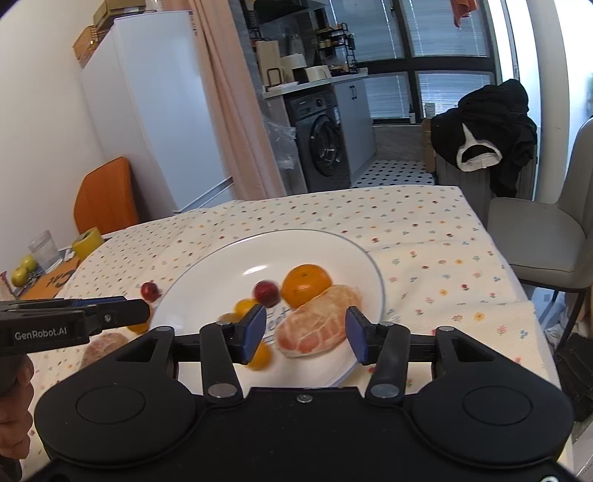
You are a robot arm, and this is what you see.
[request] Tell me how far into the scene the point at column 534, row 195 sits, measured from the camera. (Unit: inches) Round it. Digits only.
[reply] 34
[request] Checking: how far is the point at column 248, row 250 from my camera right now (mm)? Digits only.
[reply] 301
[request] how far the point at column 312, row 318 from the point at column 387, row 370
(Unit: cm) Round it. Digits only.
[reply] 14
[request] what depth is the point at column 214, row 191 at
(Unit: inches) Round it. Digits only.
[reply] 46
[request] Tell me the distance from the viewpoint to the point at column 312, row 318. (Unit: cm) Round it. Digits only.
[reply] 20
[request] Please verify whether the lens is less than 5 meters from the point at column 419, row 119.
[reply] yes
